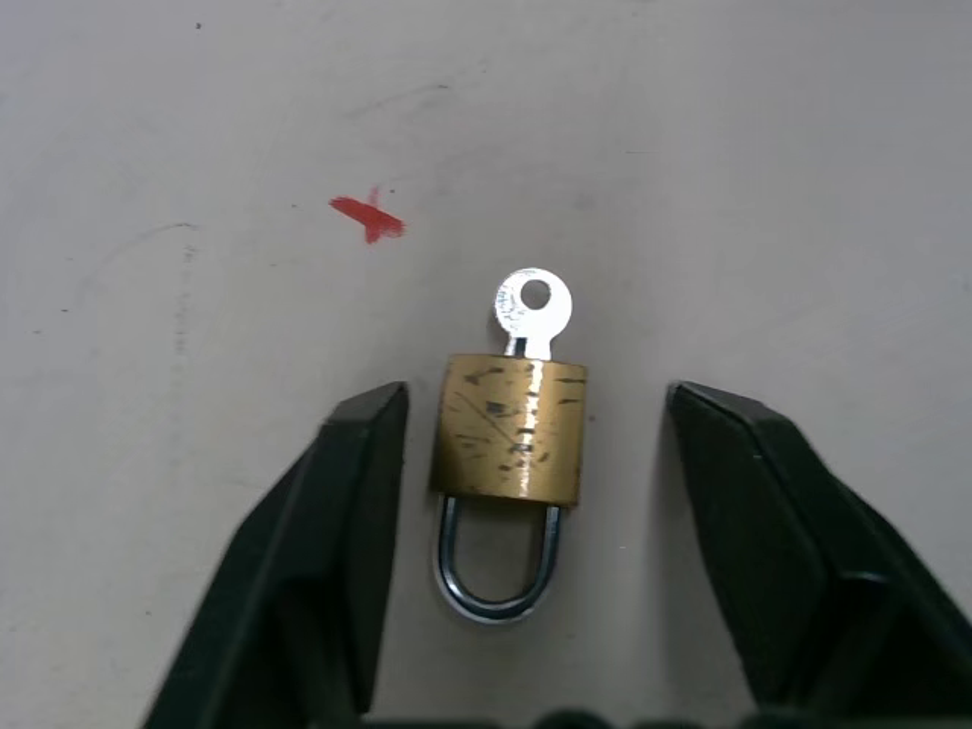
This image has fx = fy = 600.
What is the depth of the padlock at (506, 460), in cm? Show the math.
True size: about 5.9 cm
Endpoints: (495, 621), (520, 271)
Size in pixels = sqrt((520 - 495)^2 + (621 - 271)^2) = 351 px
Distance = focal length * true size / size in pixels = 600 * 5.9 / 351 = 10.1 cm
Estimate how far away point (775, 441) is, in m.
0.07
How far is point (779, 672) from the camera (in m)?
0.07
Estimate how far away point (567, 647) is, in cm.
9.2
